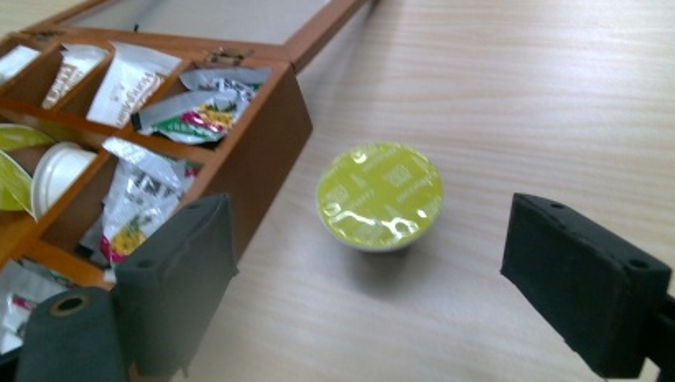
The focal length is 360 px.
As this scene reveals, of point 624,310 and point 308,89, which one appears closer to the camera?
point 624,310

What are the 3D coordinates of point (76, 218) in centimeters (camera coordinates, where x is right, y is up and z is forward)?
(-12.2, -1.3, 16.6)

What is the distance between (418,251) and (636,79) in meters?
0.162

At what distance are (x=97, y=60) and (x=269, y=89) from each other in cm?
15.1

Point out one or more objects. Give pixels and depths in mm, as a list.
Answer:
- capsule (379,195): 149 mm

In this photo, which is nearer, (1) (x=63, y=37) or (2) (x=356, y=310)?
(2) (x=356, y=310)

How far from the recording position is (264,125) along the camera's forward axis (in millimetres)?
178

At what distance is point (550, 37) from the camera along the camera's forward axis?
0.762 ft

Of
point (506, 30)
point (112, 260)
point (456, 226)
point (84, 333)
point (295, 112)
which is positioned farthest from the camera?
point (506, 30)

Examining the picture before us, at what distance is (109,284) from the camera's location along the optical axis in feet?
0.433

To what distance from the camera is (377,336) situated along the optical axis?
15.5 centimetres

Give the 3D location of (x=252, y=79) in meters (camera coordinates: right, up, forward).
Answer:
(-0.046, 0.061, 0.195)

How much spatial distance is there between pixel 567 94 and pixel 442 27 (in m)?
0.101

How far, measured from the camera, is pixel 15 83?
23.6cm

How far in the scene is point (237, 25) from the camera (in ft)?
1.012

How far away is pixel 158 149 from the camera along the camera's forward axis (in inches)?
6.64

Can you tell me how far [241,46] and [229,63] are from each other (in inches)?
0.80

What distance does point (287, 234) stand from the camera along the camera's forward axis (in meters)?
0.190
